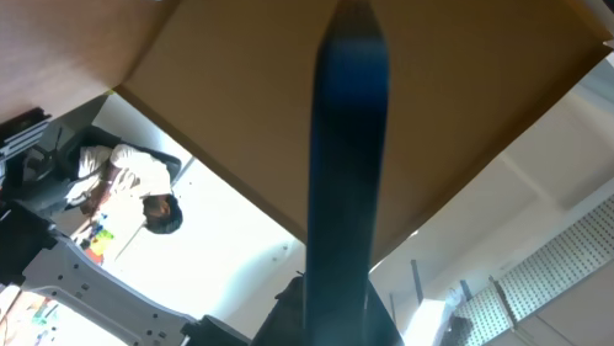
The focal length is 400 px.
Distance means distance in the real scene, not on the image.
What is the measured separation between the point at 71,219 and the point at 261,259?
4.244ft

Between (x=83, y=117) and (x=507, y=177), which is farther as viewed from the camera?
(x=507, y=177)

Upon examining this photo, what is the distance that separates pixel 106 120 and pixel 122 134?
0.13 m

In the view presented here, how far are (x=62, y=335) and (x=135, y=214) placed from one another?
0.85 metres

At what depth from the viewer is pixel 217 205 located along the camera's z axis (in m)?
2.95

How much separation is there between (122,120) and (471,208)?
2551mm

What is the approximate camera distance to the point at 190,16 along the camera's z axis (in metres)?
0.90

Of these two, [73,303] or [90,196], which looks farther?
[90,196]

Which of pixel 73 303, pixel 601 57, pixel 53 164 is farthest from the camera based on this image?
pixel 53 164

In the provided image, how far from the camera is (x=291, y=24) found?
34.25 inches

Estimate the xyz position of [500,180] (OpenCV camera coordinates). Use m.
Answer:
(1.481, 0.057, 2.952)

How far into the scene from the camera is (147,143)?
2.53 metres

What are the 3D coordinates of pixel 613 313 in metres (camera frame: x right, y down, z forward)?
(2.077, 0.954, 2.566)

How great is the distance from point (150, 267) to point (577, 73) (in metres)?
3.06

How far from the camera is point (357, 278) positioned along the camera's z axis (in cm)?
6.1

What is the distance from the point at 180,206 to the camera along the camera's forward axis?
9.259 ft

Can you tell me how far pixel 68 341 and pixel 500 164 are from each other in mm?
3169

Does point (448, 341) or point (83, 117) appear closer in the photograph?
point (83, 117)

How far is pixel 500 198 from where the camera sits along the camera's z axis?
3007 mm

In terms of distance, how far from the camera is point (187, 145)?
1.03 m

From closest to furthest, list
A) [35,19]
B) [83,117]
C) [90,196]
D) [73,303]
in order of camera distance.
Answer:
[35,19]
[73,303]
[83,117]
[90,196]

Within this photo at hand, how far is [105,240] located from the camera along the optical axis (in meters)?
2.75

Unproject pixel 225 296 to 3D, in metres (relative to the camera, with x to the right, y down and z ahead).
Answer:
(-0.637, 0.975, 3.271)
